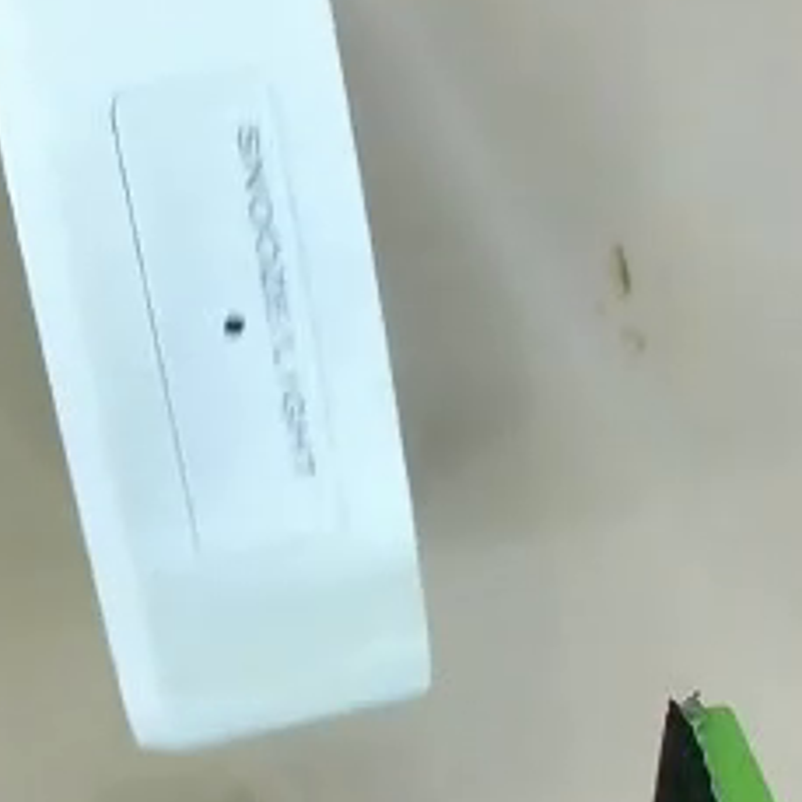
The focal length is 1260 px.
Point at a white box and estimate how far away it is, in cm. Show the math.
Position in the image: (197, 274)
Edges: (37, 316), (374, 249)
Size in pixels = sqrt((374 - 37)^2 + (316 - 249)^2) = 344 px
Actual size: about 4.6 cm
Distance from the camera = focal length * actual size / size in pixels = 1260 * 4.6 / 344 = 16.8 cm
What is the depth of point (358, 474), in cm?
17.6
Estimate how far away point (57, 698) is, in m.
0.263
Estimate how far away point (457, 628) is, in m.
0.260
